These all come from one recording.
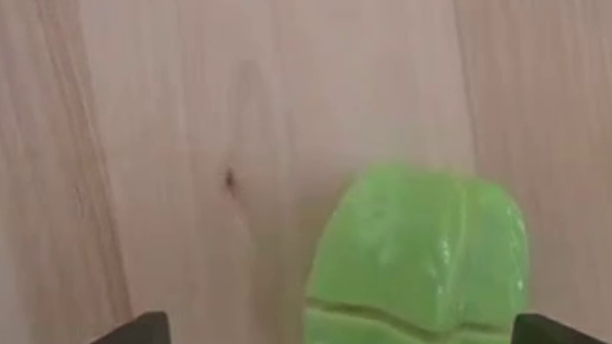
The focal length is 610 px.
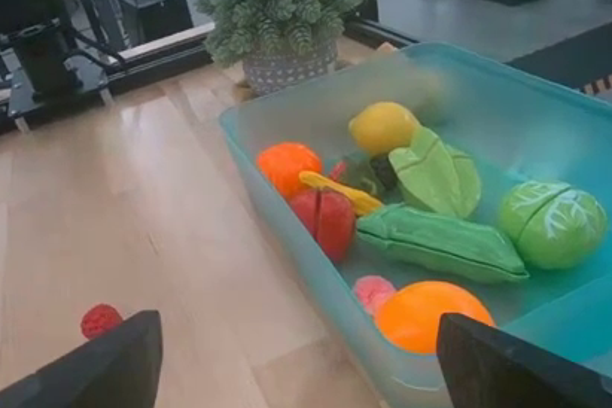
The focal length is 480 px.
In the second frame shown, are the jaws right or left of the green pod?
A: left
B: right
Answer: A
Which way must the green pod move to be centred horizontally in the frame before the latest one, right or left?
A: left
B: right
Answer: A
